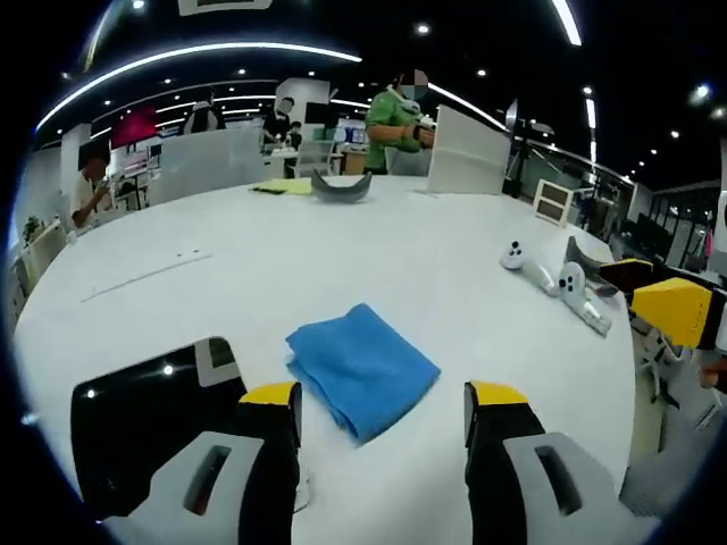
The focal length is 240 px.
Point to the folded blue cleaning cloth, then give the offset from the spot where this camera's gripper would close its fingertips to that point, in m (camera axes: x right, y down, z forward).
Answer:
(360,367), offset (-0.010, 0.017, 0.050)

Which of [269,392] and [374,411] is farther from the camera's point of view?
[374,411]

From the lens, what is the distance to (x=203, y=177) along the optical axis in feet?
2.312

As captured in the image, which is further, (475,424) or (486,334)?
(486,334)

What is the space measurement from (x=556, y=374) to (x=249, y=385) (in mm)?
288

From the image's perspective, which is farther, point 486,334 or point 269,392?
point 486,334

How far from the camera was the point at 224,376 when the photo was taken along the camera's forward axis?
0.150 m

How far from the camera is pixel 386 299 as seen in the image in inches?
10.77

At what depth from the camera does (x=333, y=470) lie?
112mm

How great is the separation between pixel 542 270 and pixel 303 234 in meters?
0.414

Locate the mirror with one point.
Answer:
[153,426]

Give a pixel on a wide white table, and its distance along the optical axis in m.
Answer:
[342,251], 0.366 m

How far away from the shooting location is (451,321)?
0.820 feet

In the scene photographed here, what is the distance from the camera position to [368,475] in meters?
0.112

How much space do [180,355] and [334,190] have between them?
1.731ft

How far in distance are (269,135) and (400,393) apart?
161.32 inches

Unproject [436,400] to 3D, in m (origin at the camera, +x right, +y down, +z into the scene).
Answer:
(0.046, 0.095, 0.166)

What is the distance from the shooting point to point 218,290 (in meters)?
0.248

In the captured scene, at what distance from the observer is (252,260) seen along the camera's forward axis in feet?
1.029

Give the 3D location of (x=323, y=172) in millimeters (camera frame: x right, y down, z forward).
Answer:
(-695, -1359, 2823)
